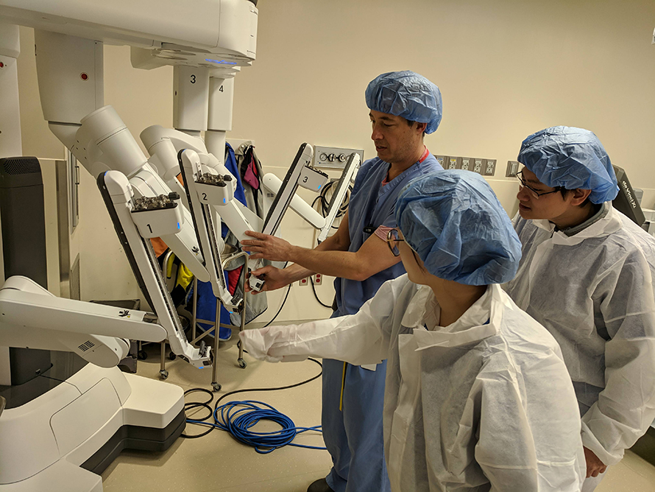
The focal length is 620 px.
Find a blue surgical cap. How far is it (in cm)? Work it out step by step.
Pixel: (459, 227)
Endpoints: (409, 183), (514, 276)
Span in pixels = √((514 - 409)² + (276 - 183)²) = 140 px
Physical span ≈ 29.8 cm
Distance from the camera = focal length · physical span / span in pixels = 620 · 29.8 / 140 = 132.0 cm
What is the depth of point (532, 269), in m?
1.794
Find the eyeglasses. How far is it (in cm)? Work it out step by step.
Pixel: (530, 188)
Endpoints: (516, 176), (556, 192)
Span in pixels = √((556 - 516)² + (192 - 176)²) = 43 px
Physical span ≈ 12.4 cm
Distance from the camera = focal length · physical span / span in pixels = 620 · 12.4 / 43 = 178.8 cm
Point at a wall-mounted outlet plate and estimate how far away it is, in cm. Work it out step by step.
Pixel: (333, 156)
Endpoints: (313, 157), (363, 155)
Span in pixels = √((363 - 313)² + (157 - 155)²) = 50 px
Physical span ≈ 27.2 cm
Distance from the camera = focal length · physical span / span in pixels = 620 · 27.2 / 50 = 337.3 cm
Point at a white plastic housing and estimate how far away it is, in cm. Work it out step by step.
Pixel: (151, 271)
Endpoints: (108, 172), (198, 367)
Span in pixels = √((198 - 108)² + (367 - 172)²) = 215 px
Physical span ≈ 56.8 cm
Distance from the camera = focal length · physical span / span in pixels = 620 · 56.8 / 215 = 163.8 cm
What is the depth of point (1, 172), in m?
1.834
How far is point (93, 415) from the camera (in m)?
2.126
